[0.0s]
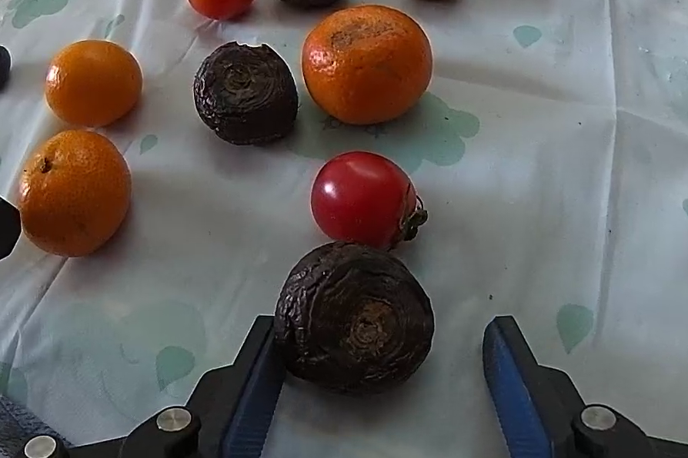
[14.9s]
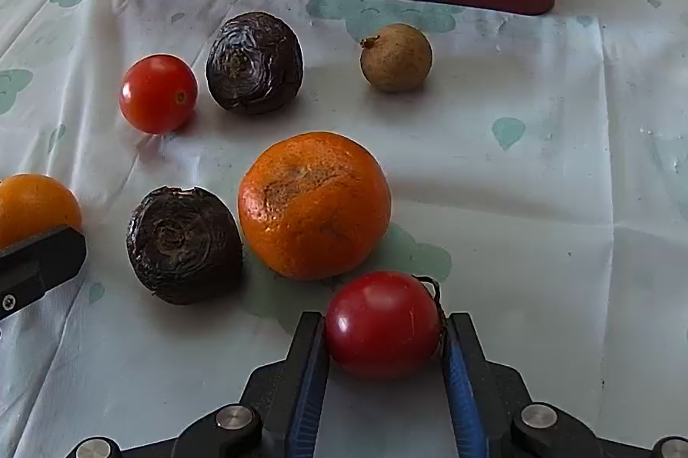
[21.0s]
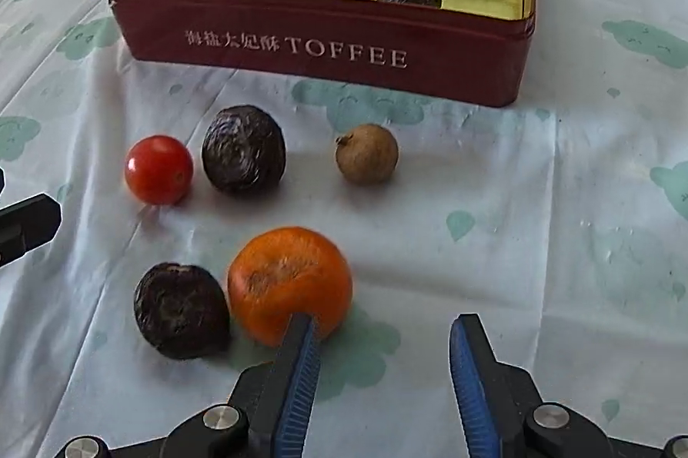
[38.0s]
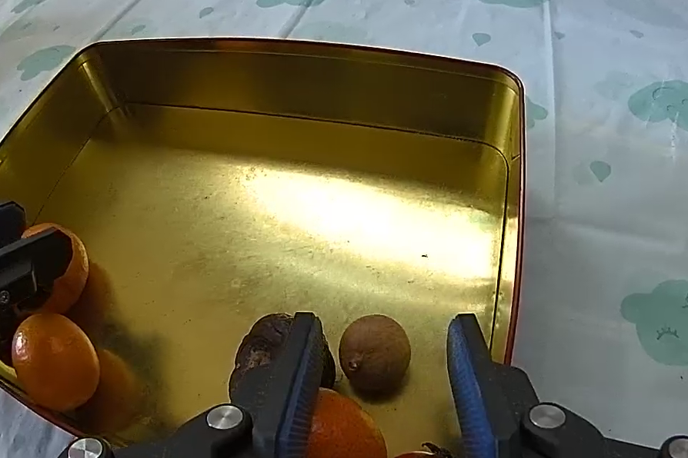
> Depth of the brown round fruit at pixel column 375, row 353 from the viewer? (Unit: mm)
I'd estimate 152 millimeters.
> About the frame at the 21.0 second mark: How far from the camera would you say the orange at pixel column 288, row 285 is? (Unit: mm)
I'd say 144 millimeters.
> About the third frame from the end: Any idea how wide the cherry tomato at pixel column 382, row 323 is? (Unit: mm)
28 millimeters
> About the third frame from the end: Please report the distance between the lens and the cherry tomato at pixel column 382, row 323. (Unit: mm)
Looks like 107 millimeters.
